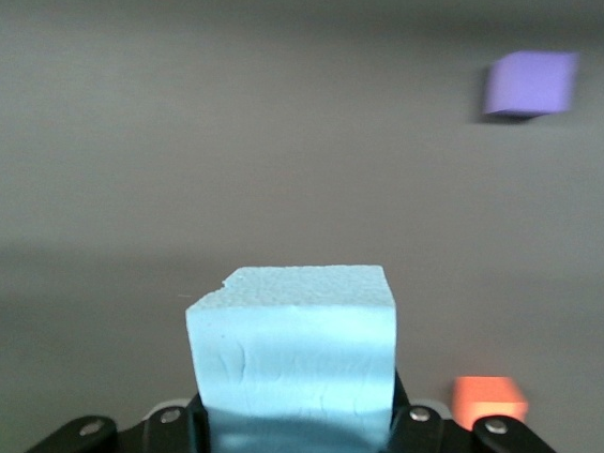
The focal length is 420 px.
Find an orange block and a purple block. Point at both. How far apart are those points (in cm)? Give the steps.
Orange block: at (488, 398), depth ≈ 53.2 cm
Purple block: at (530, 84), depth ≈ 44.2 cm
Offset across the image ≈ 37.4 cm
Depth offset = 53.2 - 44.2 = 9.0 cm
Distance = √(offset across the image² + depth offset²) = √(37.4² + 9.0²) = 38.5 cm
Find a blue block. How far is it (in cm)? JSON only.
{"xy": [293, 337], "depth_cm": 11.7}
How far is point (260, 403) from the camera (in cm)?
12.2
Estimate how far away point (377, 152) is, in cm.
52.3
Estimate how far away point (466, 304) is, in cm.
55.6
